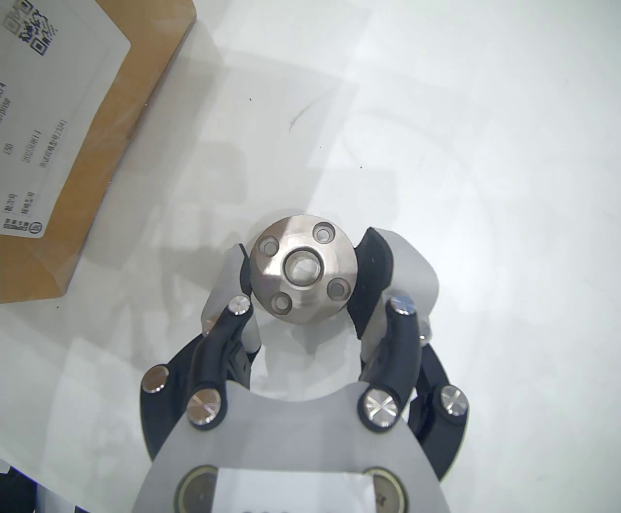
From the viewpoint of this photo, the surface at 111,495 is 0.42 meters away.
